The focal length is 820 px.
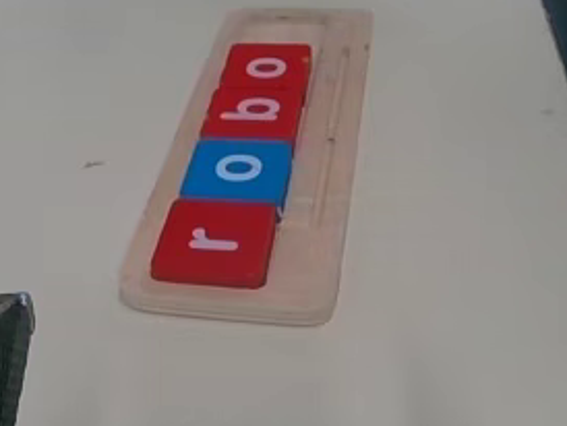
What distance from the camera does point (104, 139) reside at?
282 mm

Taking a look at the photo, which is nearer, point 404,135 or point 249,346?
point 249,346

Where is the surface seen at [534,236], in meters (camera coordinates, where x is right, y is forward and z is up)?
(0.073, 0.244, -0.007)

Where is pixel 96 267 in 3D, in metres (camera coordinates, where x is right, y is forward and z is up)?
(-0.054, 0.235, -0.016)

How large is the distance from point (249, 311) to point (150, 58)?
0.471 ft

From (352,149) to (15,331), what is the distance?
0.614ft

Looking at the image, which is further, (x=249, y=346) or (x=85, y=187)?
(x=85, y=187)

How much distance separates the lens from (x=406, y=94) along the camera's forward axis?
29.7cm

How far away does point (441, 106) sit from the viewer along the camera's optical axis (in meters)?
0.29

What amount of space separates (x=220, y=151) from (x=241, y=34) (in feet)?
0.28

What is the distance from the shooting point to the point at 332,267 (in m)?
0.23

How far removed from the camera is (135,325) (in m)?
0.22

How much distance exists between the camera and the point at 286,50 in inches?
12.56

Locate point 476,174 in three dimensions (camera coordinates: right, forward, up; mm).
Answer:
(61, 265, 12)

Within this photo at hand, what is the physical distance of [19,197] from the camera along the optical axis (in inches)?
10.17

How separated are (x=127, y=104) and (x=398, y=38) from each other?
0.11 meters

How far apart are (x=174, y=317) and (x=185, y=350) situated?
12 millimetres

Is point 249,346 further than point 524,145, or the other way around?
point 524,145

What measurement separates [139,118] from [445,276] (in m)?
0.12

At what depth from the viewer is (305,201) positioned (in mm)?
251

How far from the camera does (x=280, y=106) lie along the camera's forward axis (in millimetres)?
289
